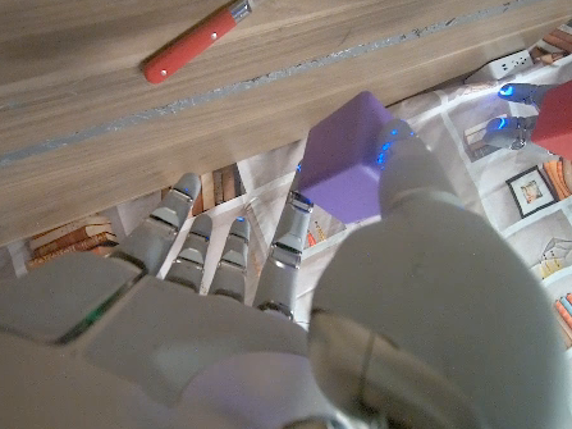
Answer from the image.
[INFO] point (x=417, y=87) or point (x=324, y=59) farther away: point (x=417, y=87)
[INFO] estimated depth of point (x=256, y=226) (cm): 56.6
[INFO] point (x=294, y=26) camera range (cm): 27.9
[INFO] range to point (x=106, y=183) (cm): 39.8
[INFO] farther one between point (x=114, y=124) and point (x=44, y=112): point (x=114, y=124)
